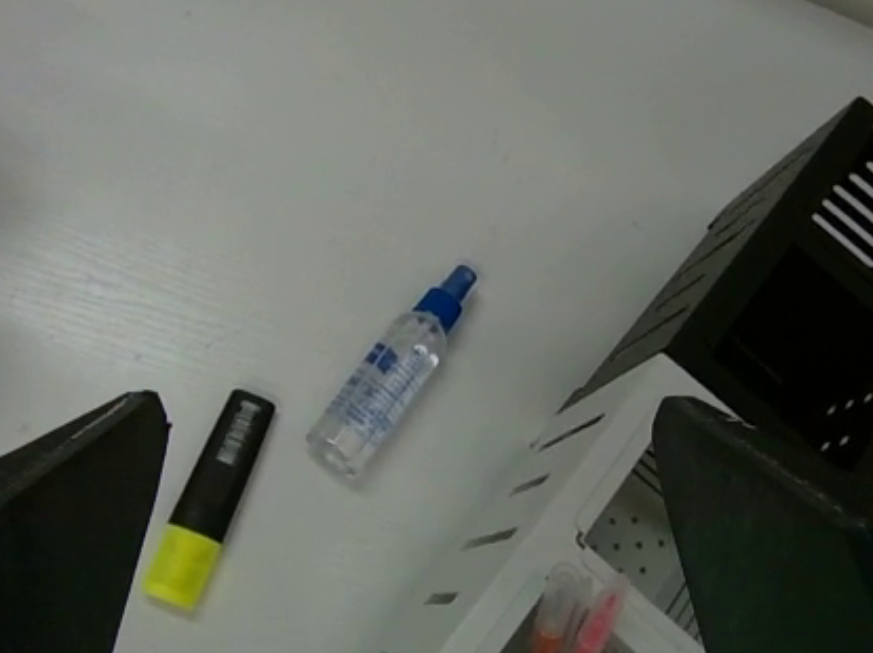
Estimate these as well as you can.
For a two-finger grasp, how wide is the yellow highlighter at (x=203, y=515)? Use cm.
2.5
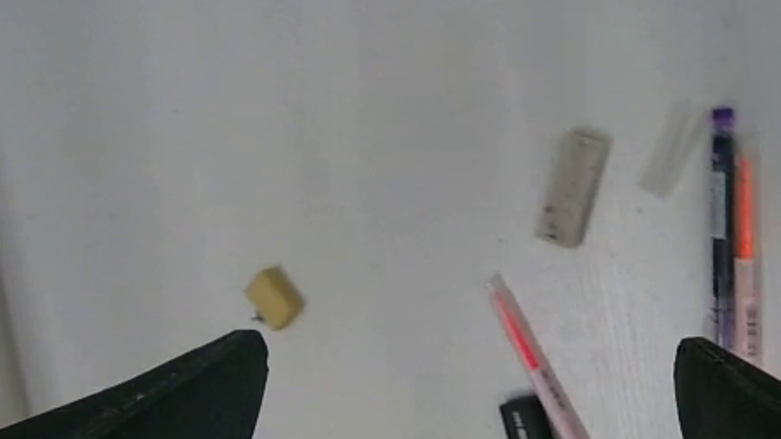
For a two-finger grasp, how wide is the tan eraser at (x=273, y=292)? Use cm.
2.7
